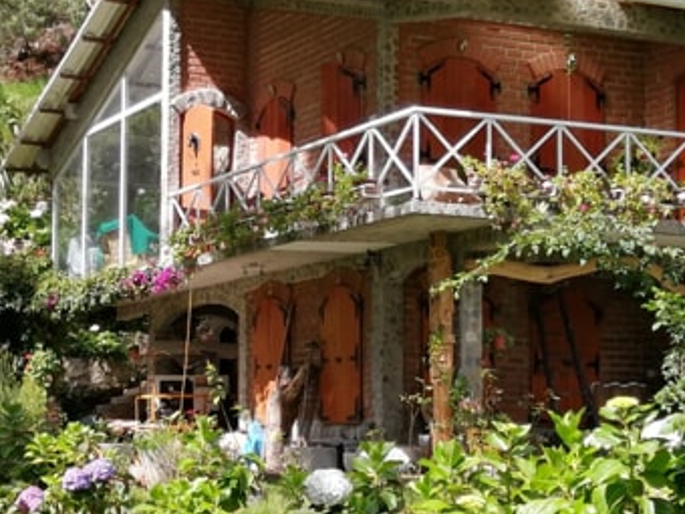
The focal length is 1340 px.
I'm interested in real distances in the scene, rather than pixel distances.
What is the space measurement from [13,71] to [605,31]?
20.0 metres

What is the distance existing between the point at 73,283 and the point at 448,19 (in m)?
6.18

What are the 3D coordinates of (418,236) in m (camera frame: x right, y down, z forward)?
(0.69, -0.18, 12.54)

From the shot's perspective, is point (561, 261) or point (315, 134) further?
point (315, 134)

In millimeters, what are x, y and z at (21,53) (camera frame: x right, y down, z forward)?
(-7536, -4785, 31223)

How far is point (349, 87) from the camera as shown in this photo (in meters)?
14.3

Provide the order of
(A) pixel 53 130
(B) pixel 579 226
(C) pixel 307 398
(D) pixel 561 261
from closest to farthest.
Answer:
(B) pixel 579 226, (D) pixel 561 261, (C) pixel 307 398, (A) pixel 53 130

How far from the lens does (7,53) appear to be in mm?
31285

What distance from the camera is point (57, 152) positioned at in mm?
20139

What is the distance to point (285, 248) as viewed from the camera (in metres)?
12.9

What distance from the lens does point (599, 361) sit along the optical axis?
14572 millimetres

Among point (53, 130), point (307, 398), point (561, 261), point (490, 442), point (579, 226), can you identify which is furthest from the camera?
point (53, 130)

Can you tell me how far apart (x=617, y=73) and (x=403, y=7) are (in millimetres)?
2814

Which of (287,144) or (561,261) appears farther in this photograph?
(287,144)

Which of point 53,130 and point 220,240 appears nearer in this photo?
point 220,240

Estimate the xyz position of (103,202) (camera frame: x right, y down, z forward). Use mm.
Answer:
(-3124, -716, 17451)

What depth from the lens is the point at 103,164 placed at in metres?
17.7

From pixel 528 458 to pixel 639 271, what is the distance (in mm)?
3640

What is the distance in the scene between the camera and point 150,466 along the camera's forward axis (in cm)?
1027

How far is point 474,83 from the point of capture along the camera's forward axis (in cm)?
1431

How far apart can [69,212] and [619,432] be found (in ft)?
46.9

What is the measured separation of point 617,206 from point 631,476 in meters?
5.97

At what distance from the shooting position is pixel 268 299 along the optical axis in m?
15.4
